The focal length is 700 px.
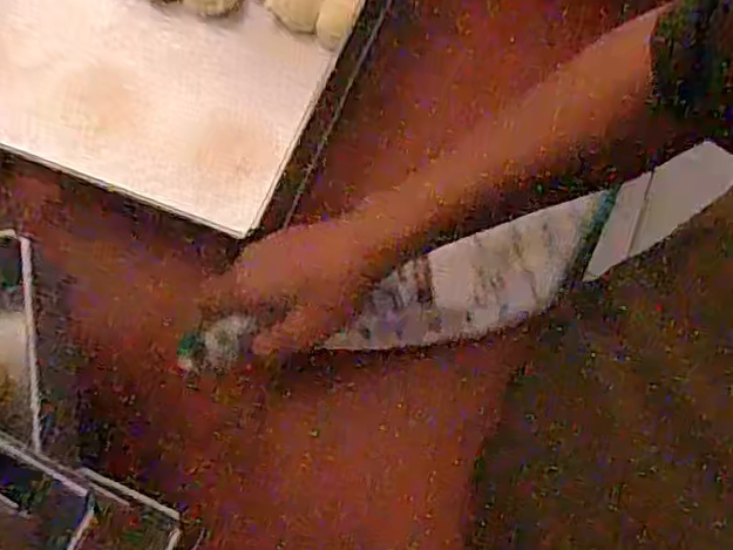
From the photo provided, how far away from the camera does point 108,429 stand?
48.2 cm

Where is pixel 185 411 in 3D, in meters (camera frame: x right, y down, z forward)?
(-0.126, 0.098, 0.499)

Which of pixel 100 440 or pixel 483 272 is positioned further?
pixel 483 272

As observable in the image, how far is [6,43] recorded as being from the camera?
68.0 cm

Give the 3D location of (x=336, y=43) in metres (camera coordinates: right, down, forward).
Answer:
(-0.023, -0.196, 0.650)

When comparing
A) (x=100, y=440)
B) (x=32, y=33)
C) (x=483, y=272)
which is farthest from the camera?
(x=32, y=33)

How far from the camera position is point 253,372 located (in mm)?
512

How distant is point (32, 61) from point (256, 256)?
312 millimetres

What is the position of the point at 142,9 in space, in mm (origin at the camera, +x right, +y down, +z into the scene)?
(-197, -231, 695)

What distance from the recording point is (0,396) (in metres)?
0.477

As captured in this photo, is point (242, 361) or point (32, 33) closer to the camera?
point (242, 361)

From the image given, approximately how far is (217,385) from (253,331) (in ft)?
0.152

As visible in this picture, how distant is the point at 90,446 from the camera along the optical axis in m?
0.473

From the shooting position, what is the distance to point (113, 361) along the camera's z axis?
0.494m

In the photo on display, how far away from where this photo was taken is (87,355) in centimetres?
49.0

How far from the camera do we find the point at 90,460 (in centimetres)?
47.1

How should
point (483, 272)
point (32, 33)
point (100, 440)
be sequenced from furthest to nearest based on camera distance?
point (32, 33), point (483, 272), point (100, 440)

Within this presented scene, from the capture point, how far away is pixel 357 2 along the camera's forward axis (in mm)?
645

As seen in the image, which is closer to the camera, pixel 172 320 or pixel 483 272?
pixel 172 320

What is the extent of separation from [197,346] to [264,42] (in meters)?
0.306

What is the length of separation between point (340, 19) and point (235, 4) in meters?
0.102

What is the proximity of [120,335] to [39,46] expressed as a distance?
323 mm
